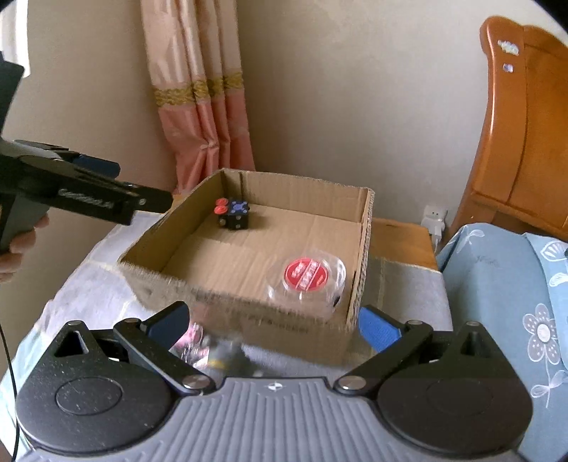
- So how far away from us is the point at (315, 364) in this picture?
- about 24.7 centimetres
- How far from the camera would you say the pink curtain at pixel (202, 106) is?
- about 58.4 centimetres
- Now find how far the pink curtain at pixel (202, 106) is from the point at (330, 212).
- about 43.4 centimetres
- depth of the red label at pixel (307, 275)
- about 26.7 centimetres
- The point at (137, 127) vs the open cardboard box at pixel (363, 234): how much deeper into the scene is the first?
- about 31.0 centimetres
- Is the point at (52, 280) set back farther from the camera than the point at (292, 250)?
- yes
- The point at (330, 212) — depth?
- about 41.5 centimetres
